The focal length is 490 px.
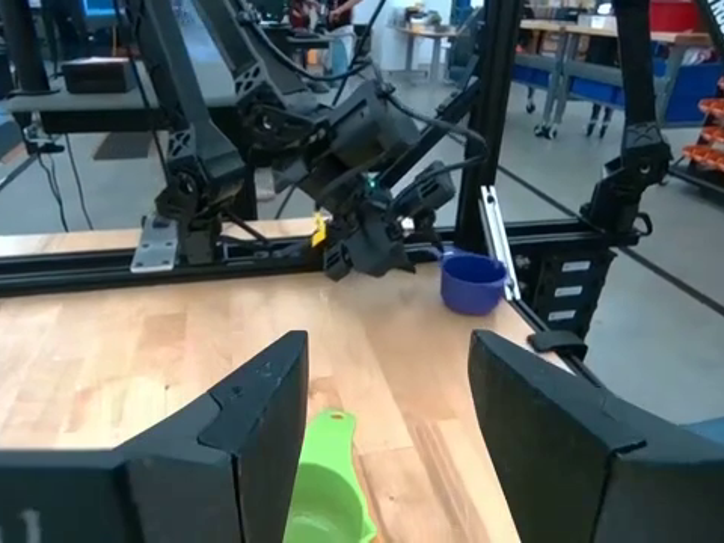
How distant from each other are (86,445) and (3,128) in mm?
5038

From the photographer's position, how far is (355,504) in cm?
26.0

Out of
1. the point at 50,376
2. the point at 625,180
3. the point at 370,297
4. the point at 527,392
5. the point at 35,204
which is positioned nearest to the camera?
the point at 527,392

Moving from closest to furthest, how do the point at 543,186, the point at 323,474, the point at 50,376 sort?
the point at 323,474
the point at 50,376
the point at 543,186

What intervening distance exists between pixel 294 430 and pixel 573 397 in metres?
0.049

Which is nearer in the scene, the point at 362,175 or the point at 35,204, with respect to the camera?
the point at 362,175

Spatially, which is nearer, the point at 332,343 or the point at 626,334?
the point at 332,343

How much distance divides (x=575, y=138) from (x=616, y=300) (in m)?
3.037

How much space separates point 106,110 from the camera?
876mm

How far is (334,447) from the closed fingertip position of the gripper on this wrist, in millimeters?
182

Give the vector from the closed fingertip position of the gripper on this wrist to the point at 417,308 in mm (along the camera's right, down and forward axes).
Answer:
(58, 23, 466)

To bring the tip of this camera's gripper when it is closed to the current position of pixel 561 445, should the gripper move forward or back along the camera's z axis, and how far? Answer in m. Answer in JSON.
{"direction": "back", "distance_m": 0.040}

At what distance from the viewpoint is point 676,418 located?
1.622 metres

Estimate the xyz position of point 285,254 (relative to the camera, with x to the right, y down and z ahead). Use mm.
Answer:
(-98, -22, 626)

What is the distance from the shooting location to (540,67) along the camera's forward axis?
459.8cm

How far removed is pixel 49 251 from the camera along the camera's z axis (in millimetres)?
627

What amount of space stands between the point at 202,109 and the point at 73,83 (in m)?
0.526

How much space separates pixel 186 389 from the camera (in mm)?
435

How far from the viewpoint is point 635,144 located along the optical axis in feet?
2.221

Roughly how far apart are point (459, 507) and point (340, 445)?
0.127 meters

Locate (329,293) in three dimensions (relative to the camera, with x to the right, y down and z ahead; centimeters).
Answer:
(-4.0, 2.7, 59.6)

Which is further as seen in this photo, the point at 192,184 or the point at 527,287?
the point at 527,287

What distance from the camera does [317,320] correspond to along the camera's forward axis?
54.2 centimetres

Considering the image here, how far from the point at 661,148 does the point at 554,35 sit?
15.257 feet

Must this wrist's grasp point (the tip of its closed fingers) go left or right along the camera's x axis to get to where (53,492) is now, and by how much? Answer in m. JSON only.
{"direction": "left", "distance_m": 0.029}

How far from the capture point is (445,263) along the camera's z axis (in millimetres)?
594

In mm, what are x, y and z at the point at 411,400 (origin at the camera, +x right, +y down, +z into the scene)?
(44, 116, 441)
